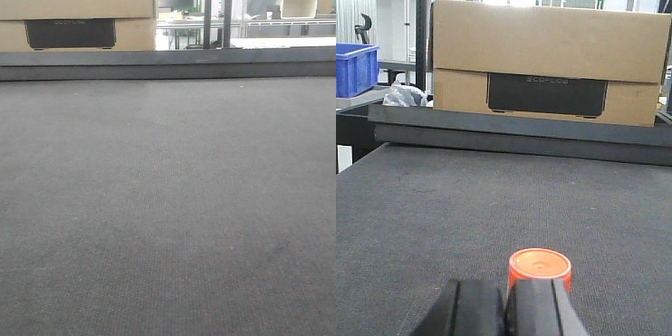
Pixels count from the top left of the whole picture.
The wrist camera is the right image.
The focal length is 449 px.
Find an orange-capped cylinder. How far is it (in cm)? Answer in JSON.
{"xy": [539, 269], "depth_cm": 32.7}
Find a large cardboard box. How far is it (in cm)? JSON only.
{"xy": [548, 60], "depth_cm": 88.6}
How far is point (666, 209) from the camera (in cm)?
67.8
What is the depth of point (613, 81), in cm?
90.4
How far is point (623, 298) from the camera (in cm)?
43.8
